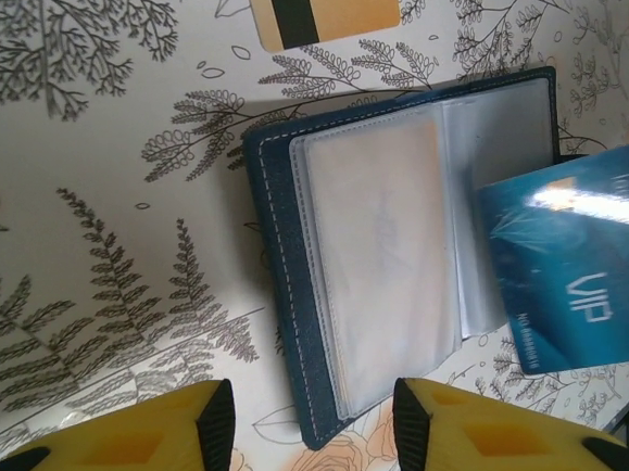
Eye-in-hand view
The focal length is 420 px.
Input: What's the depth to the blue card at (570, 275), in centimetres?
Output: 15.4cm.
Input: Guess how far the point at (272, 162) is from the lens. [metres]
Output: 0.109m.
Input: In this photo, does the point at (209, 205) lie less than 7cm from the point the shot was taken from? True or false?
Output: False.
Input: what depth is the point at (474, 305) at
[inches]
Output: 6.8in.
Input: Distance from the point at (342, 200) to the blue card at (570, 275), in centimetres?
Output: 9.3cm.
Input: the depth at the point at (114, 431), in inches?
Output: 2.7in.
